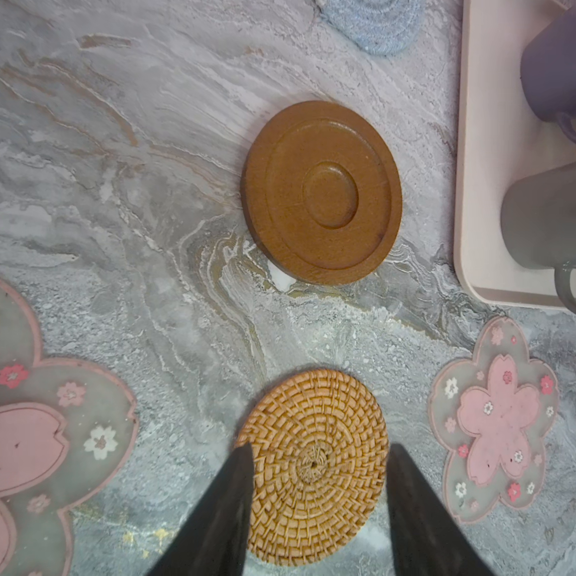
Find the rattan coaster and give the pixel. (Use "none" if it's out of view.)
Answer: [312, 427]
